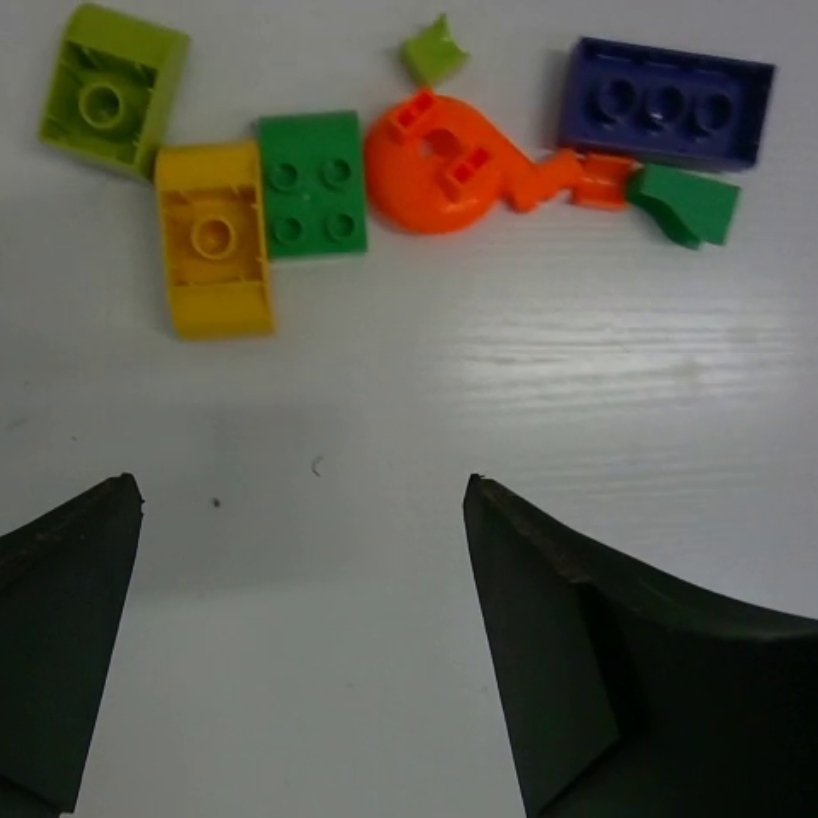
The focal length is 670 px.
If the jaws kept going straight ahead, would they pass within 1.3cm of the yellow lego at <208, 183>?
No.
How deep is the lime green lego at <116, 69> relative to the fingertips, in the gripper's pointing direction?
12.8cm.
left/right distance from the fingertips to the green brick at <311, 152>
0.2cm right.
tcp to the yellow lego at <208, 183> along the approach axis, how far
10.2cm.
how far left-right is the lime green lego at <116, 69> relative to the hand
5.7cm left.
How much does the wrist need to advance for the fingertips to be even with the green brick at <311, 152>?
11.1cm.
